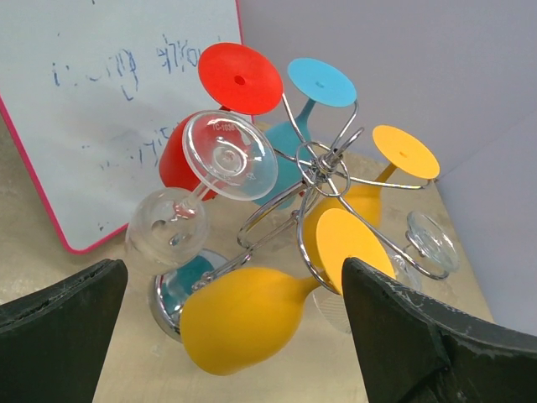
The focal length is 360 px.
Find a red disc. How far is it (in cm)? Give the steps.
Position in the image: (239, 75)
Endpoints: (200, 57), (279, 100)
Apparent size = sqrt((279 - 200)^2 + (100 - 57)^2) = 90 px
Real size: about 7.3 cm
Depth = focal length * real size / apparent size = 360 * 7.3 / 90 = 29.2 cm
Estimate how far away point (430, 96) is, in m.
0.820
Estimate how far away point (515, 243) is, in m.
0.847
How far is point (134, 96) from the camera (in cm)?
48.6
